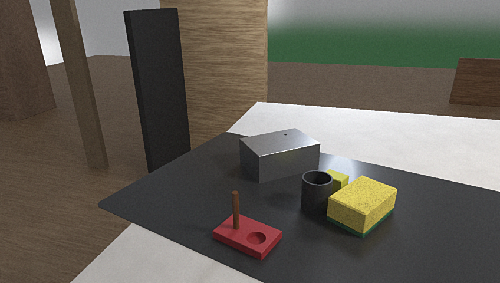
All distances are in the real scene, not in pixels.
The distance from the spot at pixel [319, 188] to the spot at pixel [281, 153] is 4.6 inches.
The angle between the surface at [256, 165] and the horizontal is 90°.
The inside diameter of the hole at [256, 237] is 1.0 inches.
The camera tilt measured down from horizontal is 23°.
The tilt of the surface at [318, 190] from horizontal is 90°.
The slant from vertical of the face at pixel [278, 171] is 0°.
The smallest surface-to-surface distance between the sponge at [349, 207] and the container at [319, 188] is 0.3 inches.
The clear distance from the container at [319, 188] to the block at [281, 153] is 3.0 inches.
